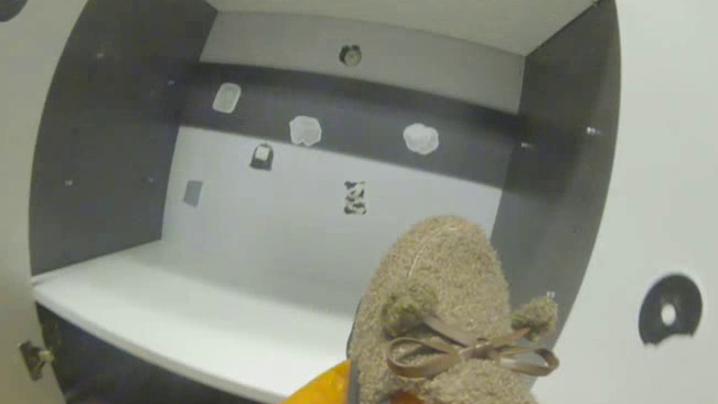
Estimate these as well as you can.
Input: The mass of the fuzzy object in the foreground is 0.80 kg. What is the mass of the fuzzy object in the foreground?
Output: The fuzzy object has a mass of 0.80 kg.
Input: Range to the spot at (591, 160)? Answer in a sentence.
Output: The depth of the spot at (591, 160) is 22.4 centimeters.
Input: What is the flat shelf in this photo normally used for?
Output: A shelf is normally used for storing or displaying items.
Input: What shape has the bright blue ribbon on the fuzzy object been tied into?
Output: A bow, but the ribbon is brown, not blue.
Input: Give the depth of the cabinet @ (206, 317) relative to the camera. Answer in a sentence.
Output: The camera is separated from the cabinet @ (206, 317) by 32.1 centimeters.
Input: Depth of the spot at (606, 202) from the viewer? Answer in a sentence.
Output: The depth of the spot at (606, 202) is 18.9 centimeters.
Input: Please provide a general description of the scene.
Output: The photo shows the interior of an open compartment with dark side panels, a pale shelf and a light back panel crossed by a dark band. Several small patches or stickers are scattered across the back. In the foreground is a fuzzy brown object with a ribbon bow, beside an orange piece at the lower edge.
Input: Find the distance between the spot at (462, 171) and the camera. Answer in a sentence.
Output: The z-distance from the camera to the spot at (462, 171) is 47.2 centimeters.
